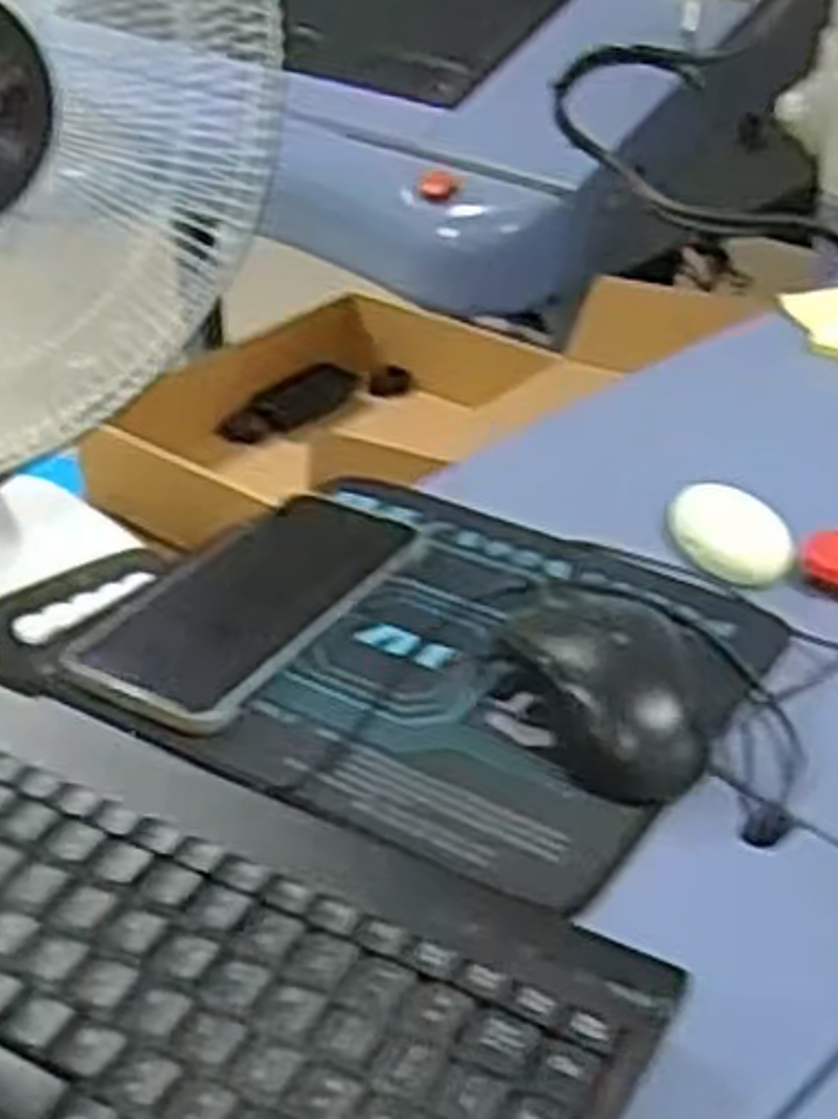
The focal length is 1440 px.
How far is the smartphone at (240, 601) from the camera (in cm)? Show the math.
Edge pixels: (120, 705), (379, 516)
Real size across the line of sight ≈ 13.5 cm
Size in pixels = √((379 − 120)² + (705 − 516)²) = 321 px
Distance from the camera = focal length × real size / size in pixels = 1440 × 13.5 / 321 = 60.6 cm
